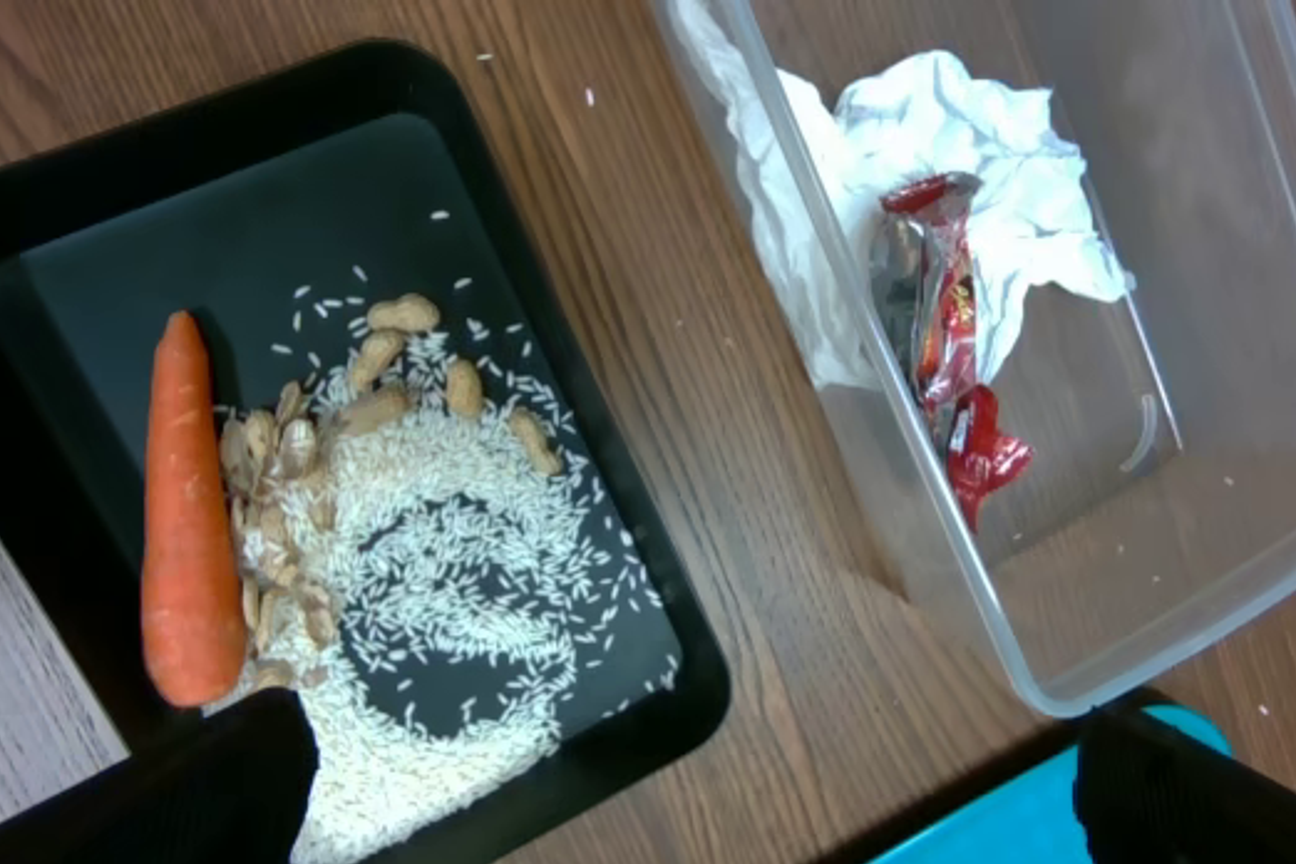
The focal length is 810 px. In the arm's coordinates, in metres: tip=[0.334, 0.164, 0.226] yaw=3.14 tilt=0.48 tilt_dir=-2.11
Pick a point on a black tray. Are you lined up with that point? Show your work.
Black tray: at (36, 430)
Spot straight below the gripper: (546, 507)
Offset right in the picture ≈ -0.173 m
Offset up in the picture ≈ 0.030 m
Picture right, in the arm's axes = (cos(yaw), sin(yaw)) = (cos(3.14), sin(3.14)) = (-1.000, 0.002)
Picture up, in the arm's axes = (-sin(yaw), cos(yaw)) = (-0.002, -1.000)
Move = offset right × picture right + offset up × picture up = -0.173 × (-1.000, 0.002) + 0.030 × (-0.002, -1.000) = (0.173, -0.030) m
New position = tip + move = (0.334, 0.164) + (0.173, -0.030) = (0.507, 0.134) m
Distance to move = √(0.173² + (-0.030)²) = 0.176 m
Lined up (within 0.02 m)? 0.176 ≥ 0.02, so no
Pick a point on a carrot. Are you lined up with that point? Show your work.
Carrot: at (194, 634)
Spot straight below the gripper: (546, 507)
Offset right in the picture ≈ -0.119 m
Offset up in the picture ≈ -0.038 m
Picture right, in the arm's axes = (cos(yaw), sin(yaw)) = (cos(3.14), sin(3.14)) = (-1.000, 0.002)
Picture up, in the arm's axes = (-sin(yaw), cos(yaw)) = (-0.002, -1.000)
Move = offset right × picture right + offset up × picture up = -0.119 × (-1.000, 0.002) + (-0.038) × (-0.002, -1.000) = (0.119, 0.038) m
New position = tip + move = (0.334, 0.164) + (0.119, 0.038) = (0.453, 0.202) m
Distance to move = √(0.119² + 0.038²) = 0.125 m
Lined up (within 0.02 m)? 0.125 ≥ 0.02, so no
